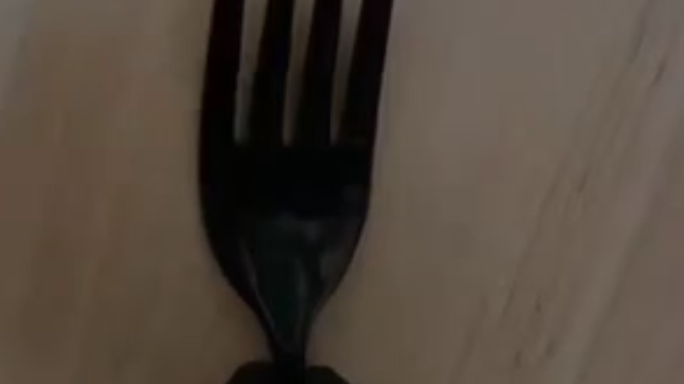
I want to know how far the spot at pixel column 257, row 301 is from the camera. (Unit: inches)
3.3 in
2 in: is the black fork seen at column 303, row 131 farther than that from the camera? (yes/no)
yes
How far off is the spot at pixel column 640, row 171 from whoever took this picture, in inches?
3.7 in
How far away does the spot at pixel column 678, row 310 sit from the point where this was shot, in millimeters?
99 mm
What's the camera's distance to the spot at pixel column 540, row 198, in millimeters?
92 mm
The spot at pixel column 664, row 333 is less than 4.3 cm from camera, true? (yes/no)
no
